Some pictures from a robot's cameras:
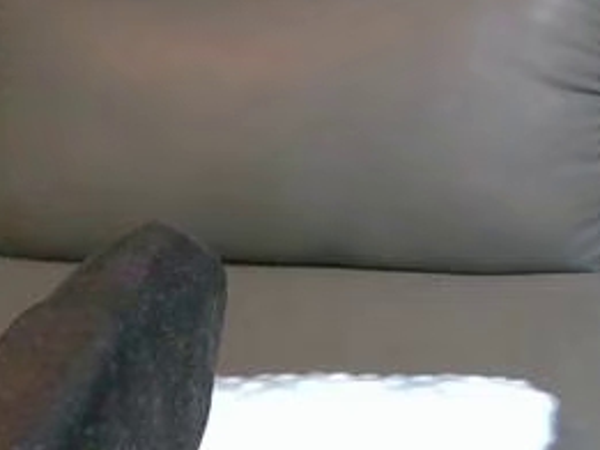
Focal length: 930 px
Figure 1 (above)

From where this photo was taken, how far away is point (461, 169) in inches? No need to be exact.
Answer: The camera sees point (461, 169) at a depth of 31 inches.
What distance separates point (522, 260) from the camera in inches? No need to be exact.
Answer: Measured from the camera, point (522, 260) is 31 inches away.
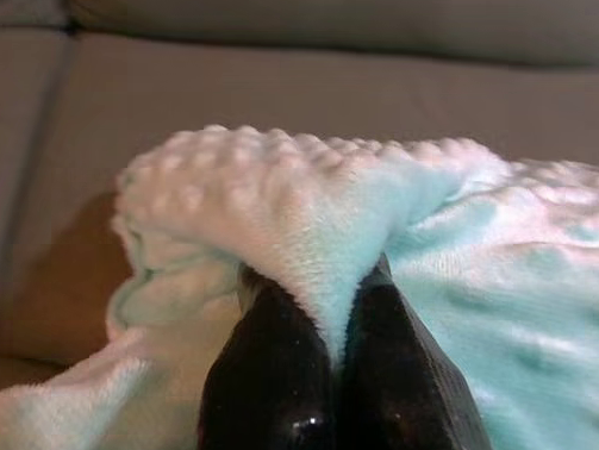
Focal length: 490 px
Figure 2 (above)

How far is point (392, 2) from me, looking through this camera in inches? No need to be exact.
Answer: The range from the camera to point (392, 2) is 18 inches.
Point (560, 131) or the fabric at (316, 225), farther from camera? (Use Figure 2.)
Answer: Of point (560, 131) and the fabric at (316, 225), the one farther from the camera is point (560, 131).
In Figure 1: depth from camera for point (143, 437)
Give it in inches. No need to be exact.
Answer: Point (143, 437) appears at a camera distance of 3 inches.
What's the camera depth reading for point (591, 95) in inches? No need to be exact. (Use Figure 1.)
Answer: The depth of point (591, 95) is 30 inches.
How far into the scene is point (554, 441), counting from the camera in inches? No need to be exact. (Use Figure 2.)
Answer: Measured from the camera, point (554, 441) is 3 inches away.
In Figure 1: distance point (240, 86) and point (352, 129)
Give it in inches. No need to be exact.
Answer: A straight line from point (240, 86) to point (352, 129) would be 4 inches long.
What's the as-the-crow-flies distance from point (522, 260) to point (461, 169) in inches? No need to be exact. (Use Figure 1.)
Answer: The Euclidean distance from point (522, 260) to point (461, 169) measures 4 inches.
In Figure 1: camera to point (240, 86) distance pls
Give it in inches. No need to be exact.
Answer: Point (240, 86) sits 33 inches from the camera.
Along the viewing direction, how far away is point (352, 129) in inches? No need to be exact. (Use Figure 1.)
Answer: Point (352, 129) lies at roughly 32 inches from the camera.
